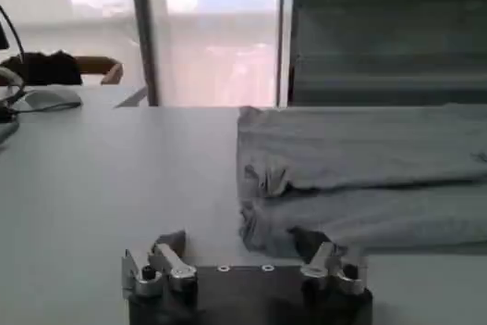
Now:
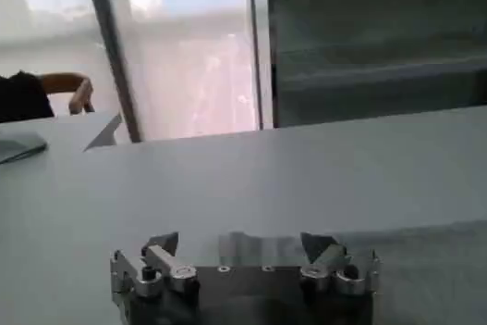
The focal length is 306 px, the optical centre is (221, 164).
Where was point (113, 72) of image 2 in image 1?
[143, 60]
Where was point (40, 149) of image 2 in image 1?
[76, 105]
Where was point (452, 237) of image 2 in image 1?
[408, 182]
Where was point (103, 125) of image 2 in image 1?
[131, 92]
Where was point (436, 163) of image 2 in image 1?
[415, 139]
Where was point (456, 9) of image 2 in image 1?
[482, 31]
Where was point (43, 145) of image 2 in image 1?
[79, 102]
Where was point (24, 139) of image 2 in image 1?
[64, 94]
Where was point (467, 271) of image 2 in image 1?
[411, 201]
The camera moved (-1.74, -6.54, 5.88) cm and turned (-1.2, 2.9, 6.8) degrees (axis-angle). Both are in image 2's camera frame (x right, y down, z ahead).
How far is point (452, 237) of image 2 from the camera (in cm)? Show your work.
Match in image 1: (408, 182)
Lens distortion: small
Corrected for the turn = (408, 182) rotated by (1.2, -2.9, -6.8) degrees = (388, 154)
Disparity in y = 154 - 237 = -83 px
Pixels from centre = 154 - 164 = -10 px
Depth = (focal length · move down - pixels from centre · move ahead) / disparity = (306 · (-6.54) - (-10) · 5.88) / (-83) = (-2001.24 - (-58.8)) / (-83) = -1942.44 / (-83) = 23.4 cm
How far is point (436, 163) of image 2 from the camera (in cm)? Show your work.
Match in image 1: (415, 139)
Lens distortion: small
Corrected for the turn = (415, 139) rotated by (1.2, -2.9, -6.8) degrees = (390, 112)
Disparity in y = 112 - 163 = -51 px
Pixels from centre = 112 - 164 = -52 px
Depth = (focal length · move down - pixels from centre · move ahead) / disparity = (306 · (-6.54) - (-52) · 5.88) / (-51) = (-2001.24 - (-305.76)) / (-51) = -1695.48 / (-51) = 33.2 cm
